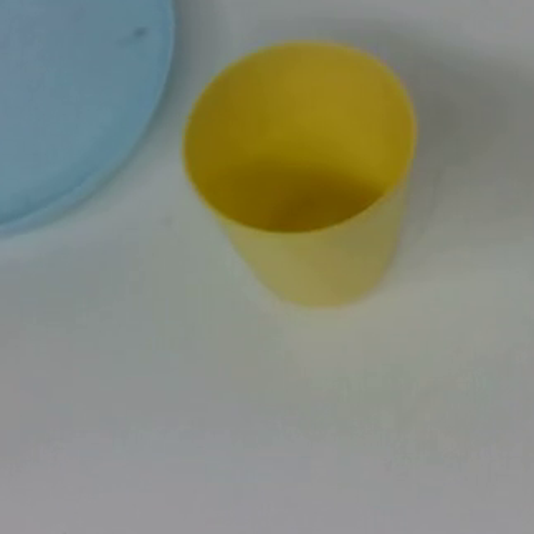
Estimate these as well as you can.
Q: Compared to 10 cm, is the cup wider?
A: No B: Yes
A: A: No
